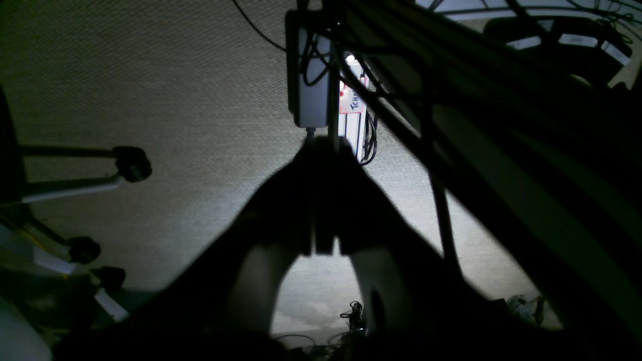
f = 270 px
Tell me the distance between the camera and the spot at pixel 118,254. 89.5 centimetres
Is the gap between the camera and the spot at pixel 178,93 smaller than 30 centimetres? No
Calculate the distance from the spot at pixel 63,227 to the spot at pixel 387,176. 97.3 centimetres
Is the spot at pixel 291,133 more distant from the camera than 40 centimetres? Yes
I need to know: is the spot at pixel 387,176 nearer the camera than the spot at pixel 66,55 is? No
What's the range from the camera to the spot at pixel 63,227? 80.3 centimetres
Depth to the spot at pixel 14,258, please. 85.1 centimetres
